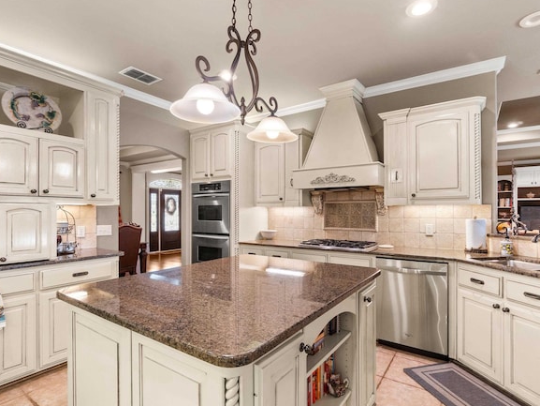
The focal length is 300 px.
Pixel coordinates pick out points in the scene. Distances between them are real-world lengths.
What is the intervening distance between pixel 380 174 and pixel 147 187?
7.75 metres

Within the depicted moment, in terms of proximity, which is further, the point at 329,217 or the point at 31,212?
the point at 329,217

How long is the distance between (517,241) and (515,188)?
4.45 m

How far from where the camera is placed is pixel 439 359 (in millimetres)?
2618

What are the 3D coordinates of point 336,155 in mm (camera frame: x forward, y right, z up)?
(3418, 751, 533)

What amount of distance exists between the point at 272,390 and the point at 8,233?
245 centimetres

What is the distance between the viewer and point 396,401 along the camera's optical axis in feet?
6.82

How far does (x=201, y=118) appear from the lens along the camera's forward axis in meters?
1.86

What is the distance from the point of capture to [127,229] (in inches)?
201

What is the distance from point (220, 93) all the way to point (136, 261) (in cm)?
460

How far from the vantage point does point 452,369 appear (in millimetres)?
2459

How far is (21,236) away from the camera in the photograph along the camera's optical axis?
2.42m

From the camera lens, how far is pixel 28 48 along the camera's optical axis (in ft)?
9.10

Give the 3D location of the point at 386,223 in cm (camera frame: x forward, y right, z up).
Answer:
(347, 134, -24)

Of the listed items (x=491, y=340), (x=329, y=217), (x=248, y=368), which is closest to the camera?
(x=248, y=368)

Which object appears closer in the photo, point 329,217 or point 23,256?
point 23,256

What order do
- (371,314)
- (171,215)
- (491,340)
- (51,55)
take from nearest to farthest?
1. (371,314)
2. (491,340)
3. (51,55)
4. (171,215)

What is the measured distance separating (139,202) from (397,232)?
25.1 feet

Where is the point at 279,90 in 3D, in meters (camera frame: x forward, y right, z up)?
(3.65, 0.12, 1.33)

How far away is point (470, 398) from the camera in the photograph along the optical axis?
2.09m

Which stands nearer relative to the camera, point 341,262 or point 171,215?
point 341,262

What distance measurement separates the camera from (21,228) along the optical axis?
243cm

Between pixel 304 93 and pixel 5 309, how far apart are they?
350 cm
